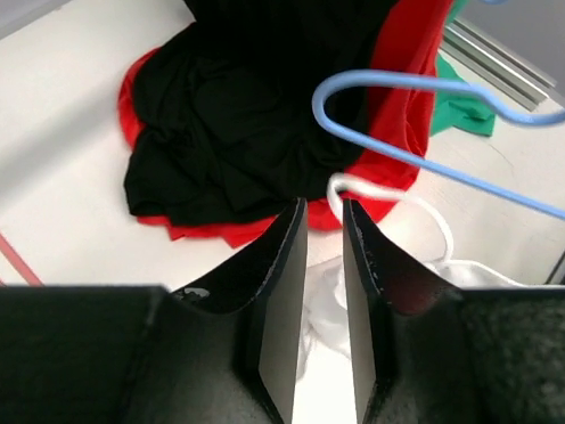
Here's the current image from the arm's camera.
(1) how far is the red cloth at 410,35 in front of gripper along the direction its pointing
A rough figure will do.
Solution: Approximately 9 inches
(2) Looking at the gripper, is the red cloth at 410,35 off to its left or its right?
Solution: Right
